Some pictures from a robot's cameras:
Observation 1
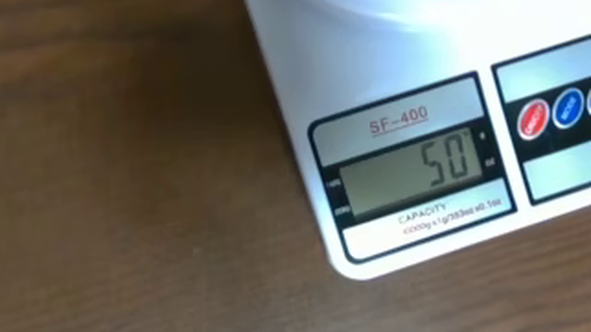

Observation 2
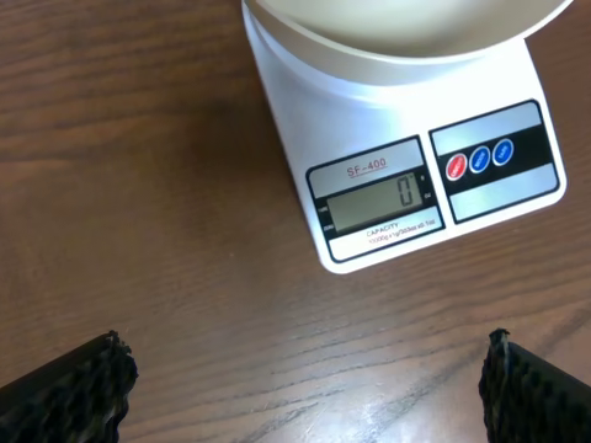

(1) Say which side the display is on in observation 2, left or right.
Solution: Right
